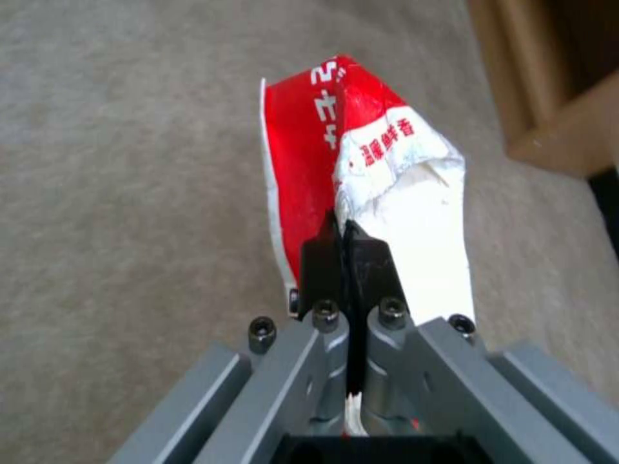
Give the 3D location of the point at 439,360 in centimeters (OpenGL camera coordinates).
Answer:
(3.1, -2.3, -7.4)

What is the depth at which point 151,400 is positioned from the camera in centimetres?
19.4

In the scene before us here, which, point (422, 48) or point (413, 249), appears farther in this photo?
point (422, 48)

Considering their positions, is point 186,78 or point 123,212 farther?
point 186,78

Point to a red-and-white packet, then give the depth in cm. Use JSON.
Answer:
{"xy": [368, 167], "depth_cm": 14.1}

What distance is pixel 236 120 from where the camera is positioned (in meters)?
0.28

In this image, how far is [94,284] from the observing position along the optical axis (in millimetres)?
195

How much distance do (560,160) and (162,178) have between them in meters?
0.65

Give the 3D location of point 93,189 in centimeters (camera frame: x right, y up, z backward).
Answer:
(-14.7, 2.2, -20.8)

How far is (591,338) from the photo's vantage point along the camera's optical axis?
49.1cm

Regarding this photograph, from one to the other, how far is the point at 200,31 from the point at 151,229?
0.15 meters

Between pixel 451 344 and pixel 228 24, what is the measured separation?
306 millimetres

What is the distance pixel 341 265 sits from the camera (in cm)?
11.5

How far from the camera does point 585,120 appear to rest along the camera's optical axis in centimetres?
48.1

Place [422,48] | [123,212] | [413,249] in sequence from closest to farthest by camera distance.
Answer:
[413,249]
[123,212]
[422,48]

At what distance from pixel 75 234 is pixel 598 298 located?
0.74 meters

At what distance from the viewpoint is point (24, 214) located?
187mm

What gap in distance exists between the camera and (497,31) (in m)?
0.57
